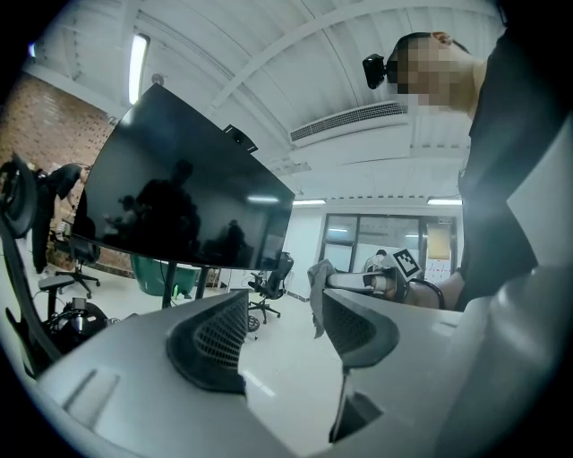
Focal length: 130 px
As for the spot at (225, 216) and the spot at (255, 284), the farther away is the spot at (255, 284).
Along the camera's viewing axis, the spot at (332, 244) is thirteen feet out.
The photo places the spot at (251, 127) at a depth of six feet.
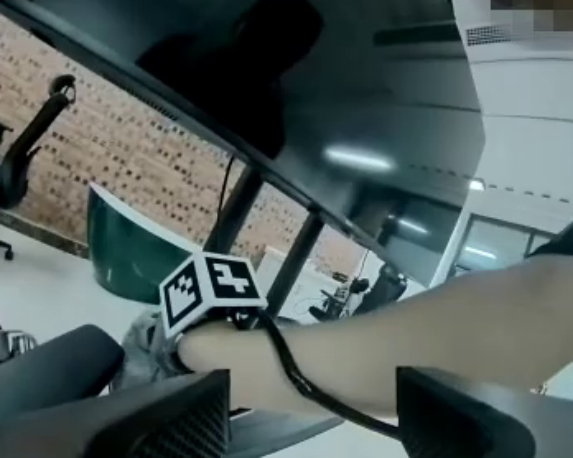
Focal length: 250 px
As for the spot at (318, 53) and the spot at (177, 175), the farther away is the spot at (177, 175).
Along the camera's viewing axis, the spot at (259, 201) is ten feet out.
The photo places the spot at (402, 224) at a depth of two feet.
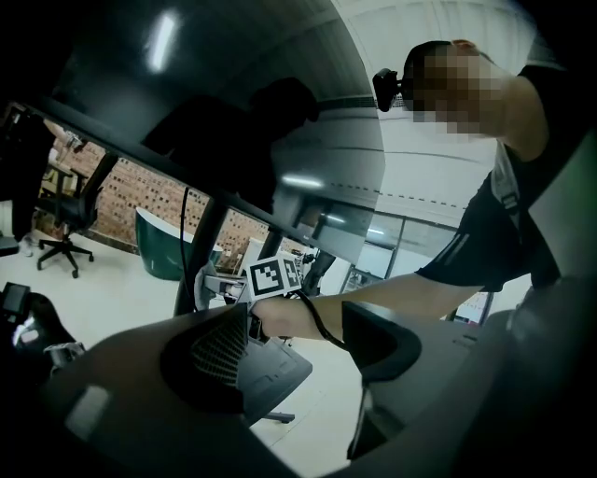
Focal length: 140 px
As for the spot at (215, 253) and the spot at (311, 155), the farther away is the spot at (215, 253).
Along the camera's viewing axis, the spot at (409, 143) is four feet out.
The photo places the spot at (385, 131) at a depth of four feet.
